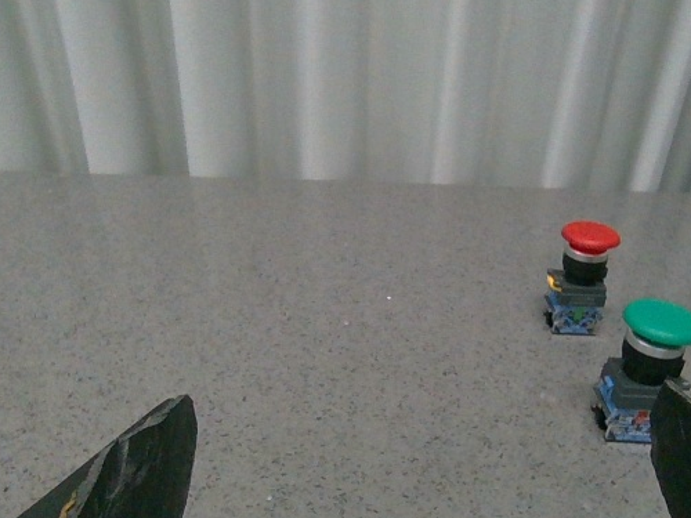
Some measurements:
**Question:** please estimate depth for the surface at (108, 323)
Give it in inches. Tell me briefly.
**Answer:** It's roughly 16.0 inches from the lens.

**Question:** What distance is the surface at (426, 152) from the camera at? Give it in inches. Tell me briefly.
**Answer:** Roughly 27.5 inches from the viewpoint.

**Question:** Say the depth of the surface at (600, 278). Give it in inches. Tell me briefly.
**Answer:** 14.7 inches or so.

